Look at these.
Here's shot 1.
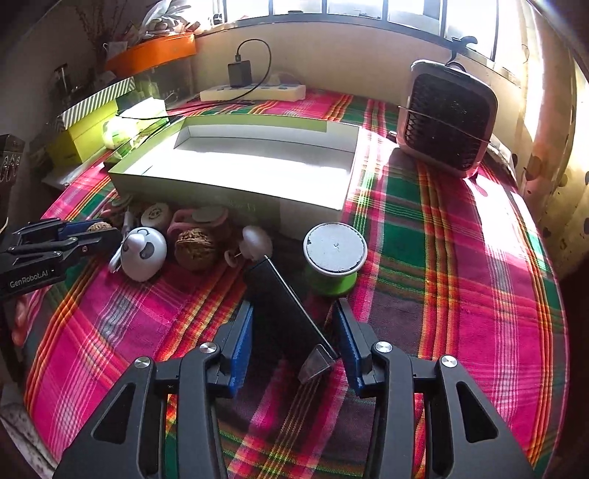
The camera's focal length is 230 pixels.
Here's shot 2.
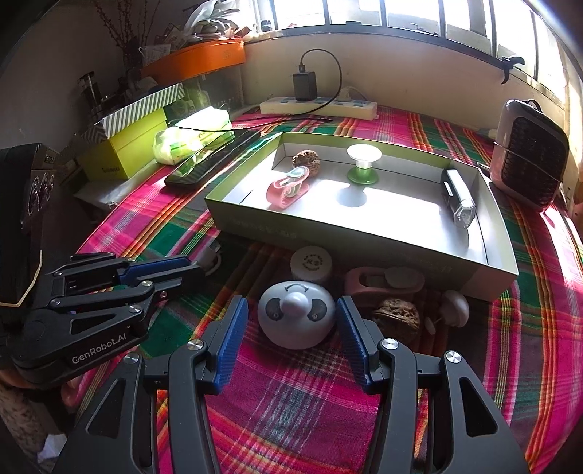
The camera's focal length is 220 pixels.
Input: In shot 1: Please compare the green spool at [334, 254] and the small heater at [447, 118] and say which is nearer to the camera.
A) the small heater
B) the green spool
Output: B
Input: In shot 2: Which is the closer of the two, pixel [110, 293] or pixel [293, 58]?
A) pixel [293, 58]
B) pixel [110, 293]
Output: B
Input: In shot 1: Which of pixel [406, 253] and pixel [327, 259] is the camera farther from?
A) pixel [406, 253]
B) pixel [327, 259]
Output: A
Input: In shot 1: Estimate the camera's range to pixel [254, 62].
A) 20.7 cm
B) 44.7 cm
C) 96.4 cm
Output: B
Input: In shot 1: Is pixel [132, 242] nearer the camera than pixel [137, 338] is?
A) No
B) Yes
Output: A
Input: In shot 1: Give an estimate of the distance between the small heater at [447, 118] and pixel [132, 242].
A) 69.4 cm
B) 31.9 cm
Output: B
